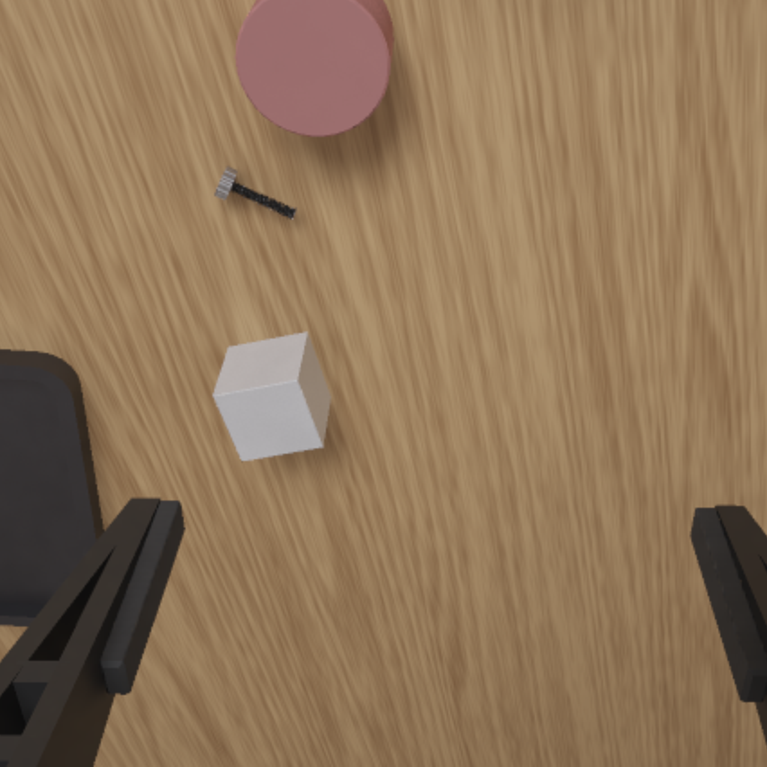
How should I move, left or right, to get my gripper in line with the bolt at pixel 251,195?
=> Left
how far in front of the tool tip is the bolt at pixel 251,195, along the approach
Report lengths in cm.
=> 24.4 cm
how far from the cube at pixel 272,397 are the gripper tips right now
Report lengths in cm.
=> 26.7 cm
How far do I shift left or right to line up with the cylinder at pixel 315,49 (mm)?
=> Left 40 mm
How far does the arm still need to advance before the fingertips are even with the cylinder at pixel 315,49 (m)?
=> 0.218 m
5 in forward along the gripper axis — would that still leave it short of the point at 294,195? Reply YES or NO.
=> YES
